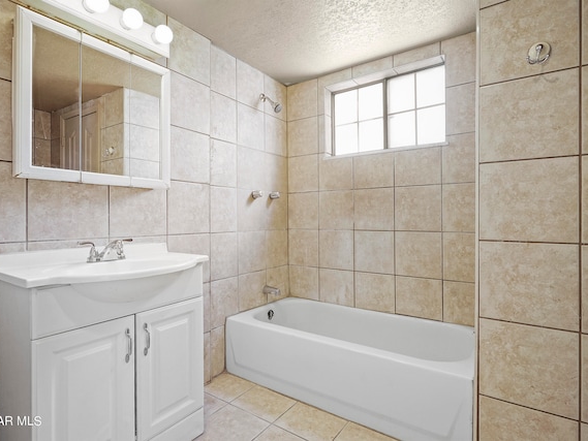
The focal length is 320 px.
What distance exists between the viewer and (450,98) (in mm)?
2174

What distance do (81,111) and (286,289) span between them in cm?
206

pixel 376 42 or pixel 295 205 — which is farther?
pixel 295 205

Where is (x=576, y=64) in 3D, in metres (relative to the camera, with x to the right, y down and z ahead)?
(1.00, -0.55, 1.10)

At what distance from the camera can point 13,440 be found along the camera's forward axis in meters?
1.22

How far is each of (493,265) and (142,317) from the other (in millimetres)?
1516

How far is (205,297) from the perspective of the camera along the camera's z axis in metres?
2.21

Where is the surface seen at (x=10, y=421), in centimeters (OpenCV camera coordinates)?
(-109, 78, 125)

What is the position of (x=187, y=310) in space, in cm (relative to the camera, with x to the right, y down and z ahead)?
(-54, 46, 163)

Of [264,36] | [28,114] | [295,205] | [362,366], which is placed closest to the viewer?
[28,114]

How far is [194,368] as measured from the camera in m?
1.66

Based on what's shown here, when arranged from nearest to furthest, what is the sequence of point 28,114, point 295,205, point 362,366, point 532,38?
point 532,38
point 28,114
point 362,366
point 295,205

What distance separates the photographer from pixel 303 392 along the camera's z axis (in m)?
1.96

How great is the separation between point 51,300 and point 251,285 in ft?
5.08

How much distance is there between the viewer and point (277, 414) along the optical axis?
6.08ft

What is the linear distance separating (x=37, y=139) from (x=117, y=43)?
27.2 inches

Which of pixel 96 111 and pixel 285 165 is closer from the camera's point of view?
pixel 96 111

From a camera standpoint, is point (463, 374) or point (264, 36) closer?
point (463, 374)

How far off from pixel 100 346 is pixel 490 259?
5.29 feet

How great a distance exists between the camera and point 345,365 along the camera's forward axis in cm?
180

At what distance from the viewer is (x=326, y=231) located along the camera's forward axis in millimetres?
2741

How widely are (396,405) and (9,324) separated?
1.76m

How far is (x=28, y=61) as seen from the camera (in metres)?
1.39
